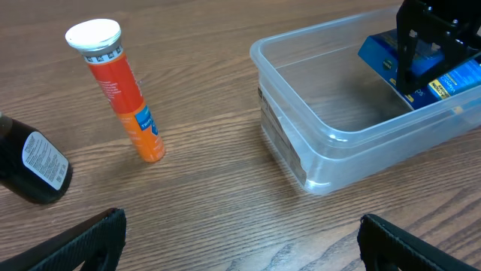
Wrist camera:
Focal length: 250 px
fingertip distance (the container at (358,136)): 10.8 centimetres.
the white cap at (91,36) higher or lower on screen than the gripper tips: Higher.
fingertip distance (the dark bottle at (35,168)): 20.4 centimetres.
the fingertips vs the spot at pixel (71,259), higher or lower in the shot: Higher.
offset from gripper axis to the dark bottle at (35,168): Left by 17.3 centimetres; down by 4.2 centimetres.
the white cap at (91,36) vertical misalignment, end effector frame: Up by 6.1 centimetres.
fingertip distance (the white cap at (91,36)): 15.1 centimetres.
